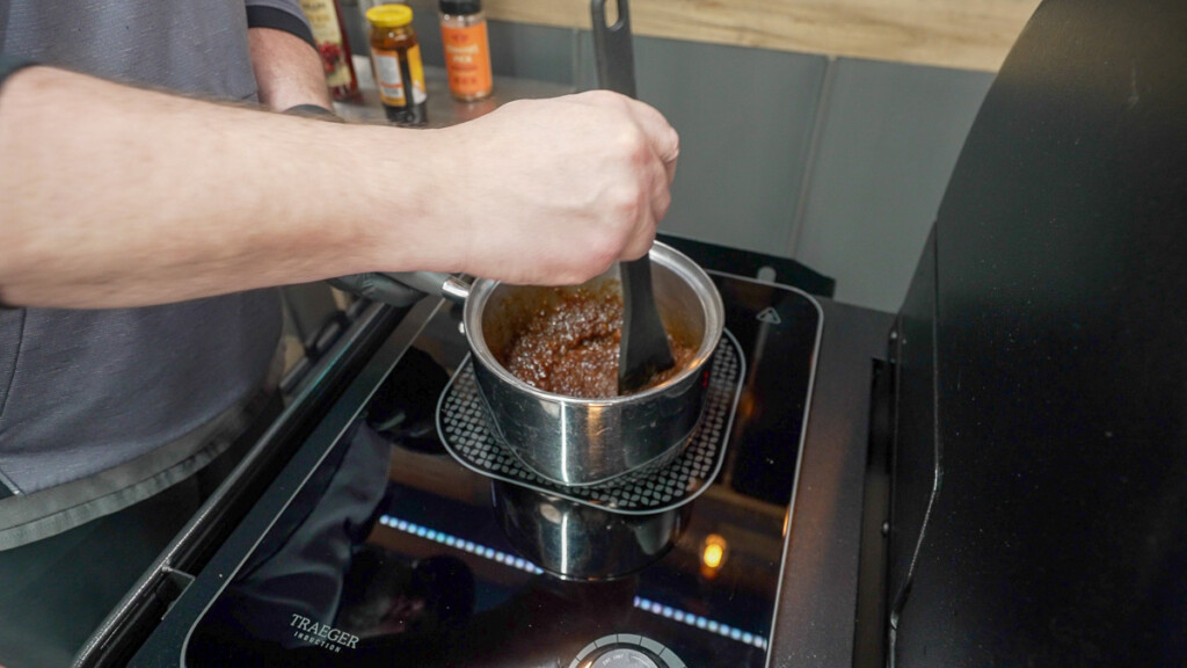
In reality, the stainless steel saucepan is 5.5in wide.
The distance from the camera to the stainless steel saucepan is 19.0in.
